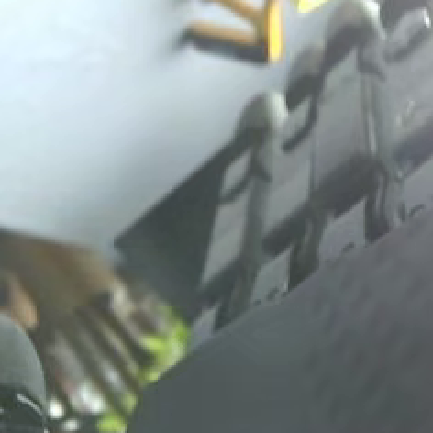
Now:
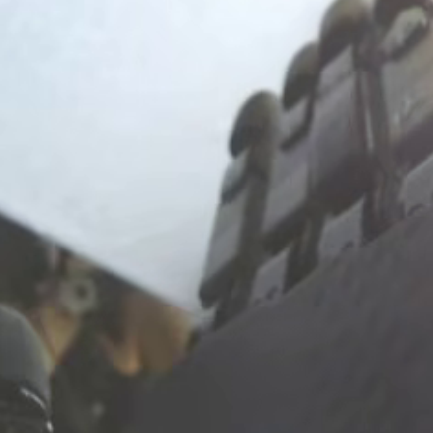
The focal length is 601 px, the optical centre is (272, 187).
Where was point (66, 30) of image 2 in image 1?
out of view
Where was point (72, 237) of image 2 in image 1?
out of view
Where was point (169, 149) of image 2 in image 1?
out of view
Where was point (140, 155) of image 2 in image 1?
out of view
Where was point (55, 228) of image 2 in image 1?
out of view
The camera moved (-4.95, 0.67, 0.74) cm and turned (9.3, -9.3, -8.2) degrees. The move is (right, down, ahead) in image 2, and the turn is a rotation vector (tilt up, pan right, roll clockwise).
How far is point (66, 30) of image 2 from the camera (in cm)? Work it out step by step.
Same point in image 1: out of view, so can't triangulate
Estimated depth: about 33.0 cm
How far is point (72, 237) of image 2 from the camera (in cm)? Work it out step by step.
Same point in image 1: out of view, so can't triangulate
Estimated depth: about 50.0 cm
